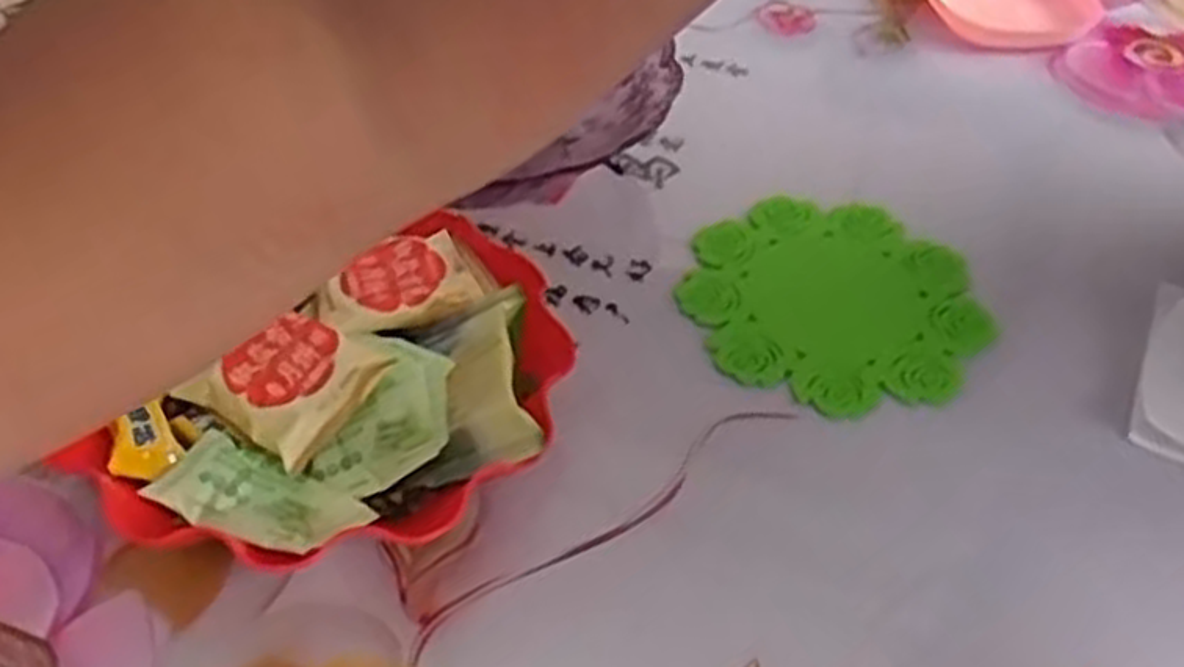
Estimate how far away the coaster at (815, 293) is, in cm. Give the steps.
Edge pixels: (679, 309), (985, 309)
Physical size ≈ 17.3 cm
Size in pixels = 985 − 679 = 306 px
Focal length ≈ 1140 px
Distance = focal length × physical size / size in pixels = 1140 × 17.3 / 306 = 64.5 cm
